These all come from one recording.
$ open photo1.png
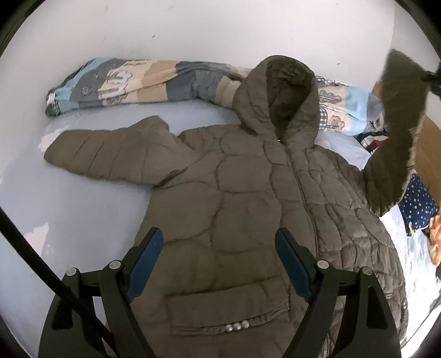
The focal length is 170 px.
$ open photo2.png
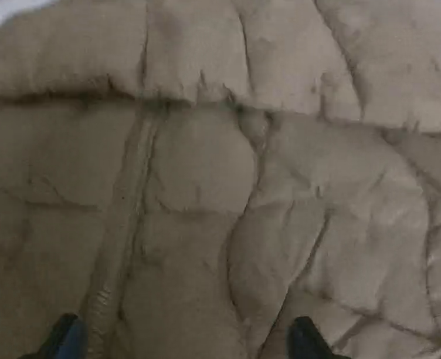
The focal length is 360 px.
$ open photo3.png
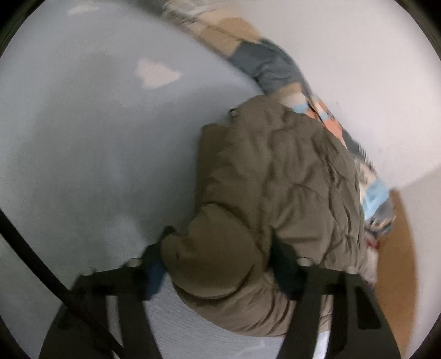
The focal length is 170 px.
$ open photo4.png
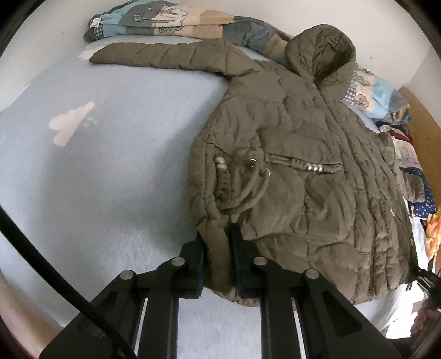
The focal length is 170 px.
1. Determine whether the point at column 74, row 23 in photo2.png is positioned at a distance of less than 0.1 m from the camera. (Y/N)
N
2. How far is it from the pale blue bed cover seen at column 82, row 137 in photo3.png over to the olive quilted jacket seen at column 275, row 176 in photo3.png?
around 0.176 m
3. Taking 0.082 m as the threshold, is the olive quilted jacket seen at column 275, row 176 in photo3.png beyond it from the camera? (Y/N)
Y
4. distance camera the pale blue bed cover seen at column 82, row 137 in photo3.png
around 0.114 m
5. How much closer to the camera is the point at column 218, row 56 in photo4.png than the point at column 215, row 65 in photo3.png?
0.066 m
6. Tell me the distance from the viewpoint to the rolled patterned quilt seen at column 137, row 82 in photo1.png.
around 0.466 m
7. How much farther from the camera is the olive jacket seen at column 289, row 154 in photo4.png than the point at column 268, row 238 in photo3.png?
0.081 m
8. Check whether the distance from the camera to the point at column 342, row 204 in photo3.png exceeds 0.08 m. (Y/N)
Y
